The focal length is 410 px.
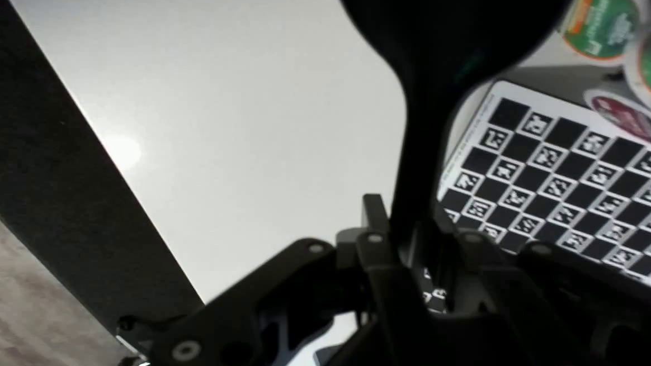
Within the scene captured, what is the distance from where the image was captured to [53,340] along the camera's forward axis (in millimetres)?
1920

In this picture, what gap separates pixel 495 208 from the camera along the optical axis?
0.32 m

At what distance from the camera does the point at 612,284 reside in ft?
0.34

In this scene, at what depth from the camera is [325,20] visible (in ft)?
0.76

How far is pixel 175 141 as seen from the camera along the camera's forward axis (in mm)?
271

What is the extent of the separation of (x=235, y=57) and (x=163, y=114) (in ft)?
0.20

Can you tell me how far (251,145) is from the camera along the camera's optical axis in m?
0.28

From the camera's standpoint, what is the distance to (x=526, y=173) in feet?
0.98

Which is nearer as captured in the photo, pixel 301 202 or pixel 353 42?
pixel 353 42

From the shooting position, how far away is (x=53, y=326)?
1.84 meters

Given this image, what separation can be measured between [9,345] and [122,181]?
47.97 inches

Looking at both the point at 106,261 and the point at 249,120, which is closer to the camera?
the point at 249,120

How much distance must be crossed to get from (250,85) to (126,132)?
0.09 m

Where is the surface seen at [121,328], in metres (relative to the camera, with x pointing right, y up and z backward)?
(-0.922, -0.658, -1.860)

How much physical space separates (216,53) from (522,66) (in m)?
0.19

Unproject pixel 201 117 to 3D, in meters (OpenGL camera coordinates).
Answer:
(-0.080, 0.042, -0.262)

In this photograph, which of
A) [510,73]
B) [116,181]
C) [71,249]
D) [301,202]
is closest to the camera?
[510,73]

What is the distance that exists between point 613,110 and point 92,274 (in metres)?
1.85

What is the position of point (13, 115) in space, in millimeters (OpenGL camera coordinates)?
(-895, 194, -1171)

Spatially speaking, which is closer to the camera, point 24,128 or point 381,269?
point 381,269

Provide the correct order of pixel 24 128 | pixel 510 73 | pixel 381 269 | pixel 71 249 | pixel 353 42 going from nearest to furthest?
pixel 381 269 → pixel 353 42 → pixel 510 73 → pixel 24 128 → pixel 71 249

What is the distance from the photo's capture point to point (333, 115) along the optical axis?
0.27m

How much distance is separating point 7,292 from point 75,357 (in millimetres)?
562
